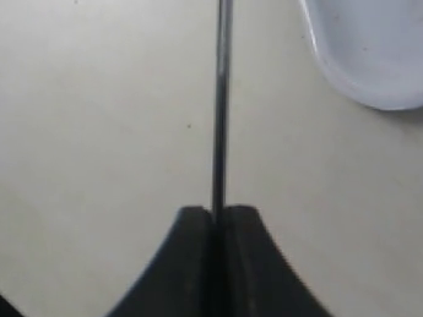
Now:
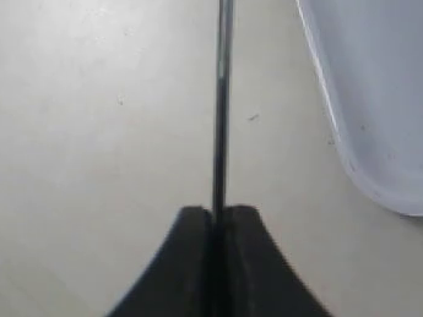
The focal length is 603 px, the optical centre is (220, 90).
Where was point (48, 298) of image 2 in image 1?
[9, 210]
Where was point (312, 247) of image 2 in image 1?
[282, 149]
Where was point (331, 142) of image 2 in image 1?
[304, 36]
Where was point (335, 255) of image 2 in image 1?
[307, 155]
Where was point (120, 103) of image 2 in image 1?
[77, 4]
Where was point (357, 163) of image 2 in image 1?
[331, 56]
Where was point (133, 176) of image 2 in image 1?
[92, 82]
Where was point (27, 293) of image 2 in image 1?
out of view
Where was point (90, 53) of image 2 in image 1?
out of view
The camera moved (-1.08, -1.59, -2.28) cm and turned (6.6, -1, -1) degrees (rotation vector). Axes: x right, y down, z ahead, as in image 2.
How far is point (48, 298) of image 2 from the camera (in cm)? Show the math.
In image 1: (9, 210)
Lens distortion: small
Corrected for the turn = (9, 210) rotated by (-6.6, 1, 1) degrees = (12, 280)
Shift in x = 12 - 48 = -36 px
Pixels from centre = 12 - 220 = -208 px
Depth = (focal length * move right - pixels from centre * move ahead) / shift = (603 * (-1.08) - (-208) * (-2.28)) / (-36) = (-651.24 - 474.24) / (-36) = -1125.48 / (-36) = 31.3 cm
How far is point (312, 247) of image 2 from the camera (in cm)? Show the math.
In image 1: (282, 149)
Lens distortion: small
Corrected for the turn = (282, 149) rotated by (-6.6, 1, 1) degrees = (292, 222)
Shift in y = 222 - 247 = -25 px
Pixels from centre = 222 - 90 = 132 px
Depth = (focal length * move down - pixels from centre * move ahead) / shift = (603 * (-1.59) - 132 * (-2.28)) / (-25) = (-958.77 - (-300.96)) / (-25) = -657.81 / (-25) = 26.3 cm
